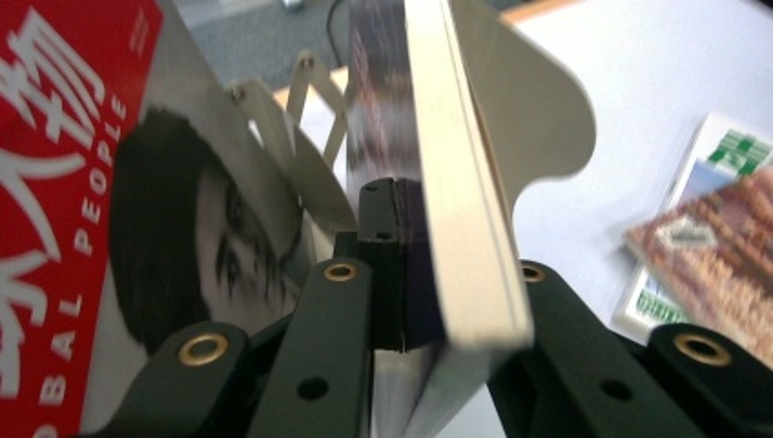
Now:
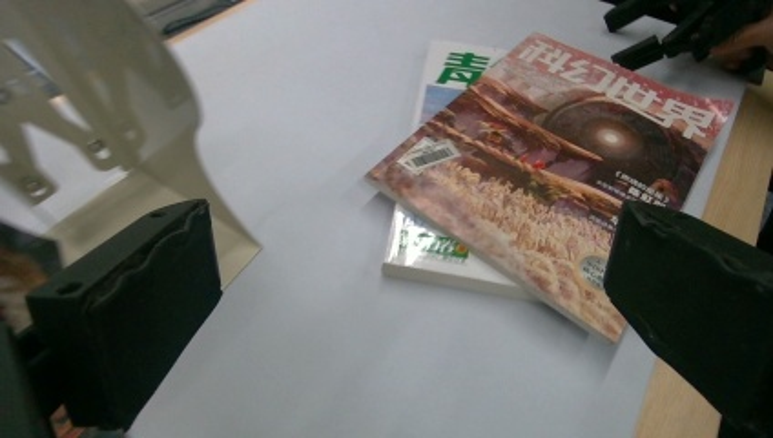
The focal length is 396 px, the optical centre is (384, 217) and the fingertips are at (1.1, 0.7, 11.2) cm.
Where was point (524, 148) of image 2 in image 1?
out of view
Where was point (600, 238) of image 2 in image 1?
out of view
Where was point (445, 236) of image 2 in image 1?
[684, 314]
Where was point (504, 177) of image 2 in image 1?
[757, 280]
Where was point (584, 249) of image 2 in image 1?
out of view
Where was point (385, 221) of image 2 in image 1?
[624, 273]
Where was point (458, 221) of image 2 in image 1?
[702, 307]
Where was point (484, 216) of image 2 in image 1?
[728, 311]
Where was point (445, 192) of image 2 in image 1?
[695, 275]
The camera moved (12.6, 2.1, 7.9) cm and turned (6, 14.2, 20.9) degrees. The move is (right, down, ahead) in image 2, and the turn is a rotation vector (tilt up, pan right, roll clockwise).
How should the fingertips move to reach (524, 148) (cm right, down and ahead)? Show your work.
Same point in image 1: out of view, so can't triangulate
Depth ≈ 30.3 cm
Right of the camera = (x - centre x) × depth / focal length = (524 - 384) × 30.3 / 396 = 10.7 cm
Down from the camera = (y - centre y) × depth / focal length = (148 - 217) × 30.3 / 396 = -5.3 cm
From the fingertips = (right, down, depth) - fingertips = (10.7, -5.3, 30.3) - (1.1, 0.7, 11.2) = (9.6, -6.0, 19.1) cm
Is that point where the fingertips would close? no
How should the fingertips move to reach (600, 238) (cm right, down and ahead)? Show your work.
Same point in image 1: out of view, so can't triangulate
Depth ≈ 25.7 cm
Right of the camera ≈ 14.2 cm
Down from the camera ≈ 1.3 cm
From the fingertips = (right, down, depth) - fingertips = (14.2, 1.3, 25.7) - (1.1, 0.7, 11.2) = (13.1, 0.6, 14.5) cm
Is that point where the fingertips would close? no
